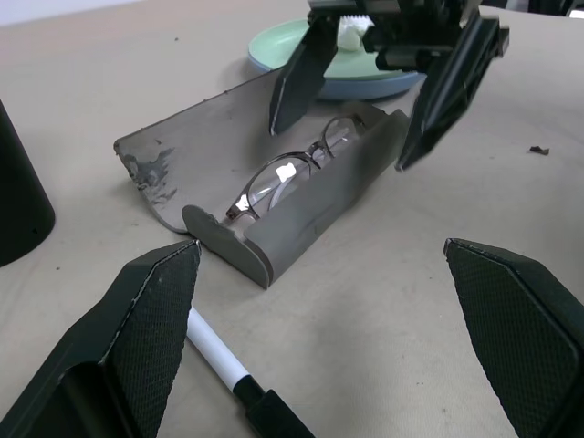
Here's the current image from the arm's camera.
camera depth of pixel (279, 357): 15cm
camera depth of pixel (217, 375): 15cm
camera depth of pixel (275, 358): 15cm
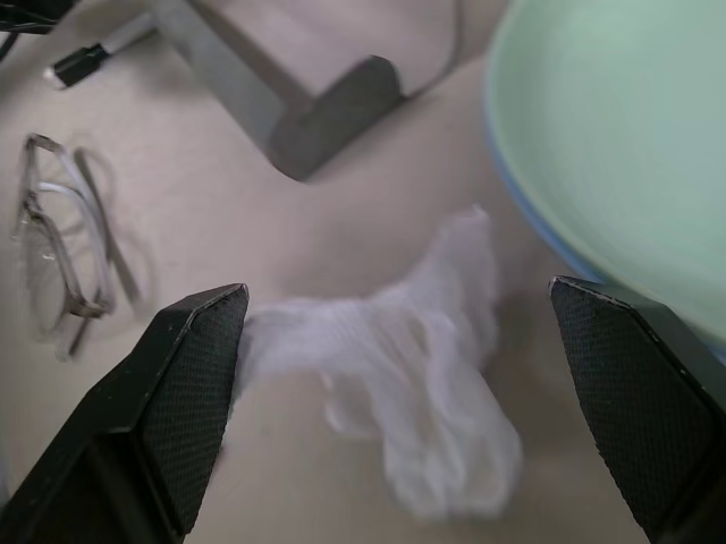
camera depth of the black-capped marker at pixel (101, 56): 28cm
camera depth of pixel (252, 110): 17cm
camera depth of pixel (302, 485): 12cm
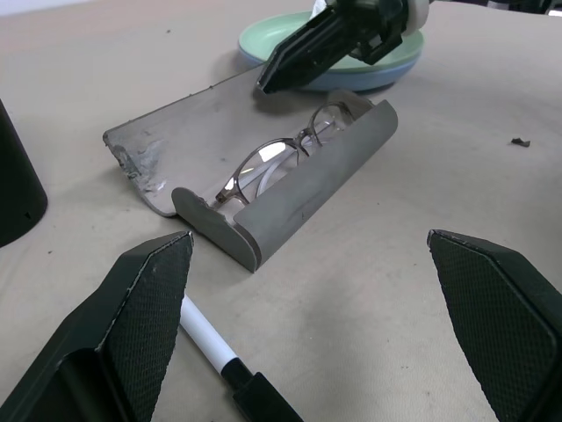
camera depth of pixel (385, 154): 26cm
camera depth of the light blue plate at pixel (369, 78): 31cm
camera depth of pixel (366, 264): 18cm
